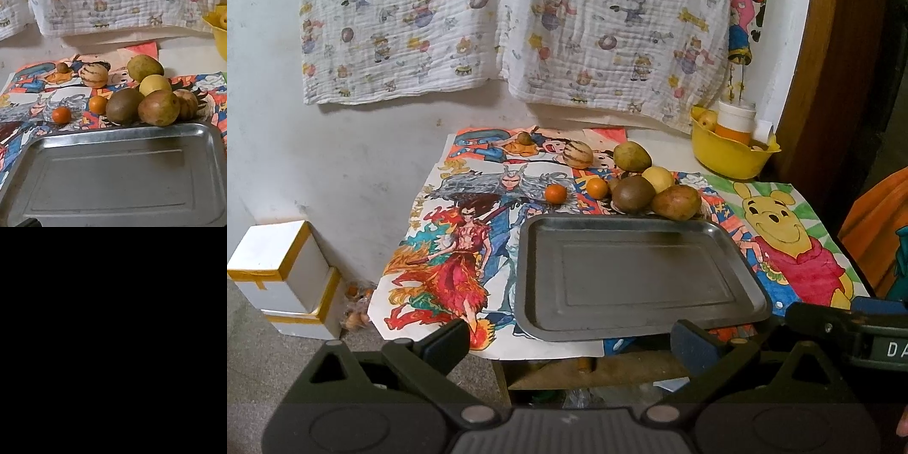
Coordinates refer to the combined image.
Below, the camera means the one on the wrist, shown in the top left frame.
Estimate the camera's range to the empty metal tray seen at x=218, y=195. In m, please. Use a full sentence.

Relative to the camera, the empty metal tray seen at x=218, y=195 sits at a depth of 0.306 meters.

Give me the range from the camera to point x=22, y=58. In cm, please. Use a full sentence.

Point x=22, y=58 sits 75.9 centimeters from the camera.

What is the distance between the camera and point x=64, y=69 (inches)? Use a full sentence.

The camera sees point x=64, y=69 at a depth of 26.9 inches.

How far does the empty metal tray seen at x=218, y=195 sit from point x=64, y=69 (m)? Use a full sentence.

A straight line from point x=64, y=69 to the empty metal tray seen at x=218, y=195 would be 0.488 meters long.

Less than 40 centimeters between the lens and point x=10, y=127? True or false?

False

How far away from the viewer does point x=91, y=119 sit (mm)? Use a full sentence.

Measured from the camera, point x=91, y=119 is 508 millimeters away.

